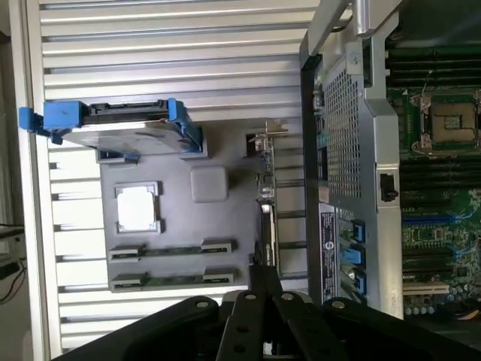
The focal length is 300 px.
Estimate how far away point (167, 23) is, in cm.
37.6
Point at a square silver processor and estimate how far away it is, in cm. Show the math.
Location: (137, 198)
Edge pixels: (136, 182), (139, 232)
Size in pixels = √((139 − 136)² + (232 − 182)²) = 50 px
Physical size ≈ 6.0 cm
Distance from the camera = focal length × physical size ÷ size in pixels = 300 × 6.0 ÷ 50 = 36.0 cm
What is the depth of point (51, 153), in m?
0.377
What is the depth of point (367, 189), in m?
0.221
